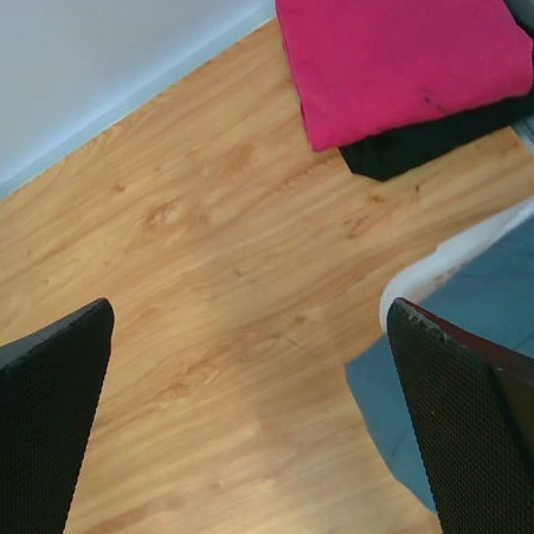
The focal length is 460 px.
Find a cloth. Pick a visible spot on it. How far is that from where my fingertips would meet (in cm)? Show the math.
Where the fingertips would meet: pixel (250, 313), depth ≈ 14.9 cm
Cloth: pixel (392, 47), depth ≈ 40.4 cm
Forward = object depth - fingertip depth = 40.4 - 14.9 = 25.5 cm
Right of the fingertips ≈ 12.4 cm
Down from the fingertips ≈ -20.0 cm
Total distance = √(forward² + right² + down²) = √(25.5² + 12.4² + (-20.0)²) = 34.7 cm
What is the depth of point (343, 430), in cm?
41.9
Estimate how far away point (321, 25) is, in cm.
43.6
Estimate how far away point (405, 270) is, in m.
0.33
